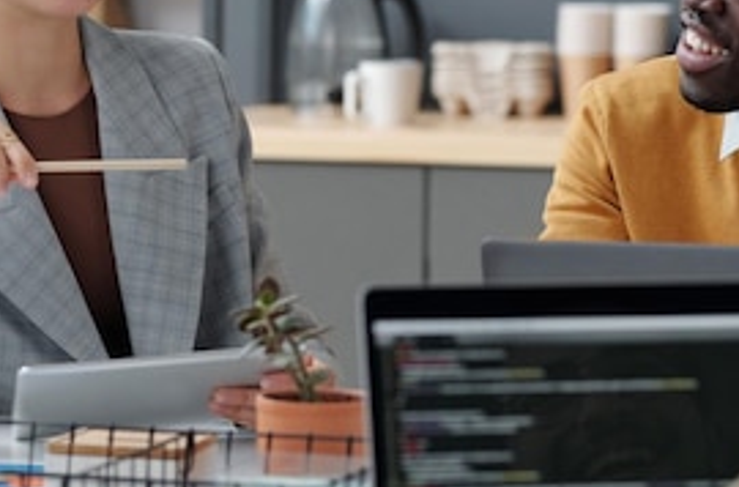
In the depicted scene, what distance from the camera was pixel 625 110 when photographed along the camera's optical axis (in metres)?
2.70

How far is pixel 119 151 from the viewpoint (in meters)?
2.81

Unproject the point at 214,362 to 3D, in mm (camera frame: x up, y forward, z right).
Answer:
(-107, 2368, -139)

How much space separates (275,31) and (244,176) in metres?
1.81

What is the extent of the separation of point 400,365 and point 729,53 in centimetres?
102

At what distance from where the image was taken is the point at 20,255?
104 inches

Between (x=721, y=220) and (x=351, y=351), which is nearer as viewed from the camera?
(x=721, y=220)

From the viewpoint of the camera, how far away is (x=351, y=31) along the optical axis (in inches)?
178

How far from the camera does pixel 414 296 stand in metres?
1.64

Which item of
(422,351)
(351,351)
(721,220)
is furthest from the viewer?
(351,351)

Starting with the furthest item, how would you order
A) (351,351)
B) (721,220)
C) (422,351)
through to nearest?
(351,351), (721,220), (422,351)

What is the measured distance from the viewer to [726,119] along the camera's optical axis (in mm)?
2681

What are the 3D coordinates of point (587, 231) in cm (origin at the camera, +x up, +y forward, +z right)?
(1, 269, 22)

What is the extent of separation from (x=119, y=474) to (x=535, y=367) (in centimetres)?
56

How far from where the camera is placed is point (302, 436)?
83.6 inches

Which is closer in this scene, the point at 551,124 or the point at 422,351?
the point at 422,351

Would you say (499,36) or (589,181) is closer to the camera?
(589,181)

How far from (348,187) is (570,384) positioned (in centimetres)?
266

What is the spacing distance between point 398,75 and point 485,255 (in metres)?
2.31

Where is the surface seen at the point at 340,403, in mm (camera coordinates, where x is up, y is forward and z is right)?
(-131, 2147, -23)

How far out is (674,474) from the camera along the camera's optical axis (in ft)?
5.63

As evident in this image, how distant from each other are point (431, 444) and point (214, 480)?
490 mm

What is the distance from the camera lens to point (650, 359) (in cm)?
168
